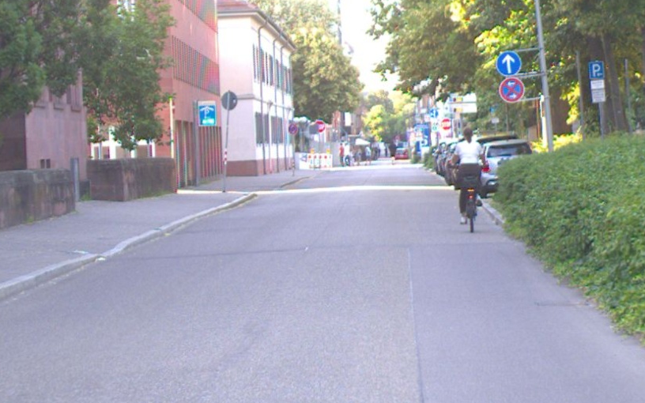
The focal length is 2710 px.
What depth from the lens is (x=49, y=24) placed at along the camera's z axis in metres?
50.7

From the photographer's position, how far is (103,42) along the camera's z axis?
53641 millimetres

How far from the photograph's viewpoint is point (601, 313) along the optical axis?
26475mm

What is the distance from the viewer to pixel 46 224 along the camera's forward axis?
170 feet

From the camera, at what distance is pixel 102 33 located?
56122mm

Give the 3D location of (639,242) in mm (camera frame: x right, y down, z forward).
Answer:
(2818, 364, 24029)

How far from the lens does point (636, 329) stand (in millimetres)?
22629

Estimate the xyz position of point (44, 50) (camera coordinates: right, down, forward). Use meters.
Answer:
(-4.94, -2.66, 48.33)

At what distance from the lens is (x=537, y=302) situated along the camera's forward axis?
2833 cm

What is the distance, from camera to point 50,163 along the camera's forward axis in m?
59.8

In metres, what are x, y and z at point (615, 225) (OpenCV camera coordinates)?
(3.05, 0.25, 28.16)

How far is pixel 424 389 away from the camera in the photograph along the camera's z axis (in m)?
18.0
